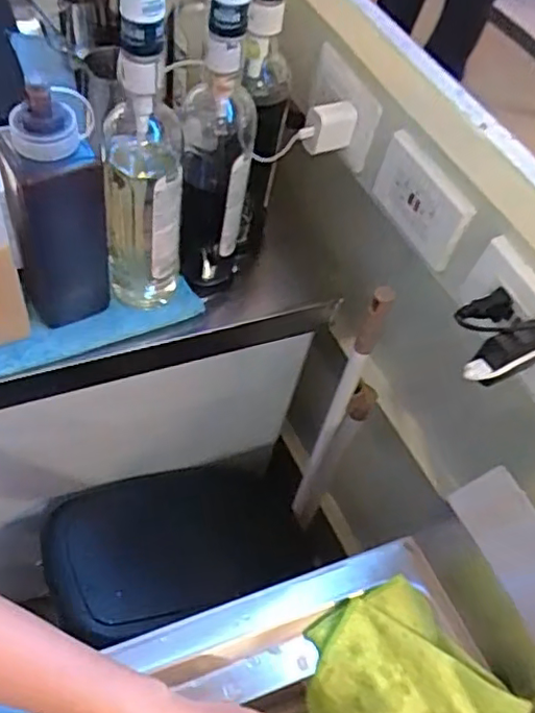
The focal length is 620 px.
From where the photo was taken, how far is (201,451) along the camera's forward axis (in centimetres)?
93.2

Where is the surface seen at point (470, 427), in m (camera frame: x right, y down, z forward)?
(0.221, 0.082, 0.712)

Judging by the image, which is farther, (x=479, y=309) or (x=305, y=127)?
(x=305, y=127)

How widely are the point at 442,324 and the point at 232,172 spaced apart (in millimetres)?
271

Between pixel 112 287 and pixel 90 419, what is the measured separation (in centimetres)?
15.9

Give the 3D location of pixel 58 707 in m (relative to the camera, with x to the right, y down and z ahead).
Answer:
(-0.127, 0.215, 0.346)

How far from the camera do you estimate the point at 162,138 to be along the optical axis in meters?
0.590

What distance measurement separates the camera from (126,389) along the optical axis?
72.0 centimetres

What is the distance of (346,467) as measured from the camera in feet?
3.160

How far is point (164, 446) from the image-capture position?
0.867 metres

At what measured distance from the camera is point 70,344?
0.652 metres

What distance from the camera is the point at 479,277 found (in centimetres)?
57.9

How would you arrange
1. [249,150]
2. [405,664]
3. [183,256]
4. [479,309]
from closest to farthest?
[405,664] → [479,309] → [249,150] → [183,256]

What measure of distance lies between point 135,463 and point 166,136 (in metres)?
0.460

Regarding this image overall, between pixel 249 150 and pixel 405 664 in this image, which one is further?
pixel 249 150

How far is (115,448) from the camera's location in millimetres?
812

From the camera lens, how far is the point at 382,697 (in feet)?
1.570

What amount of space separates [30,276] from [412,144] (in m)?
0.402

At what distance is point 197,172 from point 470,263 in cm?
27.5

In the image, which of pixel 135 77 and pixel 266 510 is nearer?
pixel 135 77

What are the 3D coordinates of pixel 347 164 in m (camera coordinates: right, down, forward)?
(0.082, -0.201, 0.715)

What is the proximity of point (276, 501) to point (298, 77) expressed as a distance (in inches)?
22.00

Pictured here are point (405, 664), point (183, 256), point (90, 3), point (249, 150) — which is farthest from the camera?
point (90, 3)
